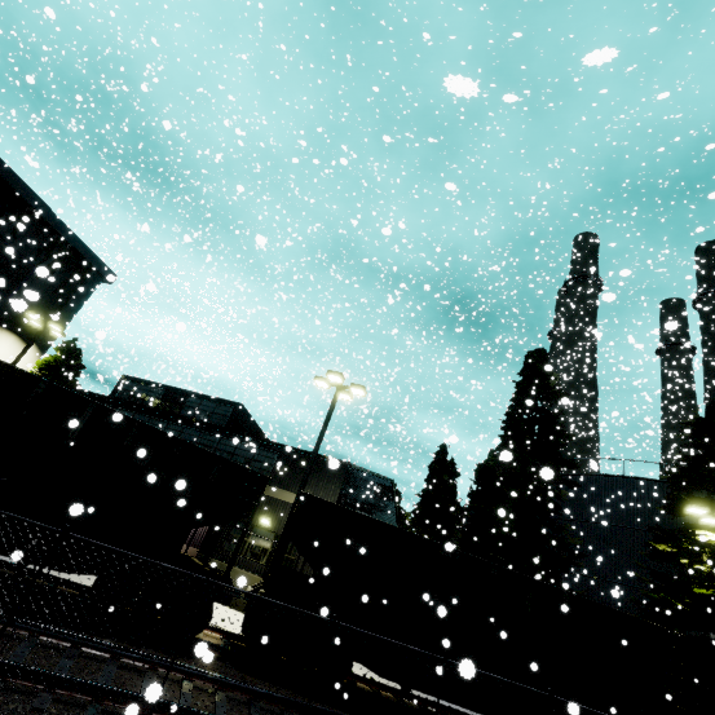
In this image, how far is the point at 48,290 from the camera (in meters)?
26.7

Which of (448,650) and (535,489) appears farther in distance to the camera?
(535,489)

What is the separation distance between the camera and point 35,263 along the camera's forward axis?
25665 millimetres

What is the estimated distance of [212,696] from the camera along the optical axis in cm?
812

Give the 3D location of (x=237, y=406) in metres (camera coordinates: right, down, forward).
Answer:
(-8.25, 3.35, 28.43)

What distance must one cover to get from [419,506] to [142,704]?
16.2 meters

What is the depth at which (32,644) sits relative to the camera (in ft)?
23.7

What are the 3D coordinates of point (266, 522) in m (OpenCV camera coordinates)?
(-4.50, 8.19, 20.76)

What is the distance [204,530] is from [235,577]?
4506 mm

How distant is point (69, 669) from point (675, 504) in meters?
23.4

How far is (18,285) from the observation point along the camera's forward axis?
25116 mm

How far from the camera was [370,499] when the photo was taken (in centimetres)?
2743

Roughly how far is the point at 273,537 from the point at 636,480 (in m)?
22.0

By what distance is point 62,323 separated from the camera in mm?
27463

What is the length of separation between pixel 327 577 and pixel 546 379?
20.8 m

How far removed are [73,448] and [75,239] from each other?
22578mm

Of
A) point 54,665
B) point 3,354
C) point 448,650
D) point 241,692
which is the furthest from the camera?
point 3,354

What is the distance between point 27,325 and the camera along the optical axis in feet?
85.1

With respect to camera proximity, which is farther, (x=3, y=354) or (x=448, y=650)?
(x=3, y=354)

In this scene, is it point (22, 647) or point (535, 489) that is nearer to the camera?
point (22, 647)

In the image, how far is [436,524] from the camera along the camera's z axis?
21813mm

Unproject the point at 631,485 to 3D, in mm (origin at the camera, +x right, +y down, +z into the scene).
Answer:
(16877, 7878, 25733)

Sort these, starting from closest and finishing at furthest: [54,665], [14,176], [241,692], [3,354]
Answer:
[54,665] < [241,692] < [14,176] < [3,354]
